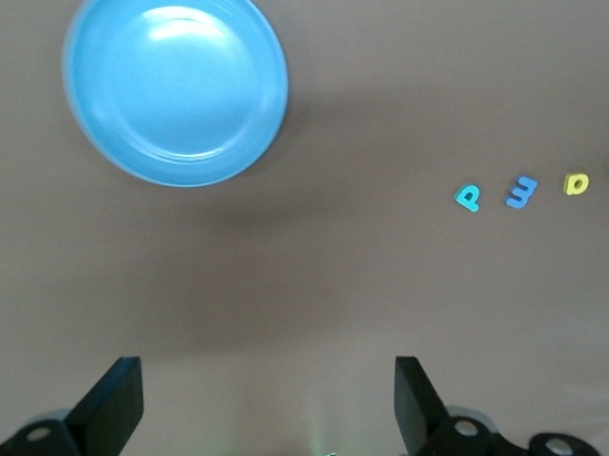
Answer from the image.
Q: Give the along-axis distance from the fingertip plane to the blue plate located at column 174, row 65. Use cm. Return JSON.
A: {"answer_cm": 25.5}
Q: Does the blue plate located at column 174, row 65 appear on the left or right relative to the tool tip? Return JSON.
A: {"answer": "left"}
